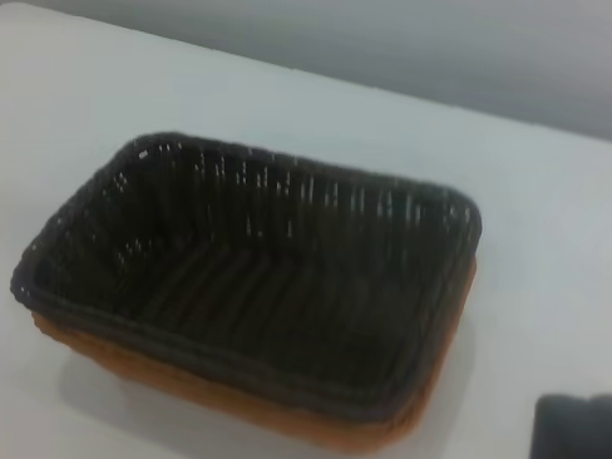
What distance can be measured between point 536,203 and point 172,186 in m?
0.331

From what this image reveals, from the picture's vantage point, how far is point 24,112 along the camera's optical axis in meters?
0.849

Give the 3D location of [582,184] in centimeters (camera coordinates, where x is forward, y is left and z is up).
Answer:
(72.4, -25.8, 4.1)

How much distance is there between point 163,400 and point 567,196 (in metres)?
0.408

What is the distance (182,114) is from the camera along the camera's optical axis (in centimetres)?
83.5

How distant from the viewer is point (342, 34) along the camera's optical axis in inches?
34.27

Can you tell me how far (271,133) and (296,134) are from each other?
27 mm

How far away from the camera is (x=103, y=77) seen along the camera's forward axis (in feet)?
2.920

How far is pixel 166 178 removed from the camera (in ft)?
2.111

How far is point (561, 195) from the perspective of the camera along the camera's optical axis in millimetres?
716

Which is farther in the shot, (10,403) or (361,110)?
(361,110)

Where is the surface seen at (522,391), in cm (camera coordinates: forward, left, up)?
(57.5, -16.1, -12.2)

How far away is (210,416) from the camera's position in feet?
1.877

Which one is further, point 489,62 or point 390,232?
point 489,62

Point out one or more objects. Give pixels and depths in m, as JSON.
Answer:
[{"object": "black basket", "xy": [256, 274], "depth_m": 0.648}]

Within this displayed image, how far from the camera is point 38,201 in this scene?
748 mm

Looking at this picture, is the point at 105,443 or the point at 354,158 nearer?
the point at 105,443

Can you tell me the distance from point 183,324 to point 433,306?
0.219 meters
